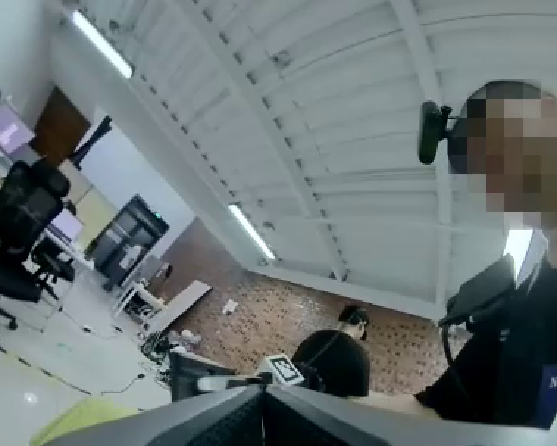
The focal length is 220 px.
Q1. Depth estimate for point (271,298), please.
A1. 398 centimeters from the camera.

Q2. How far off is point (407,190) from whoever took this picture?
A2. It's roughly 208 centimeters from the lens.

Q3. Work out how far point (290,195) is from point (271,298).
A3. Around 201 centimeters, point to point.

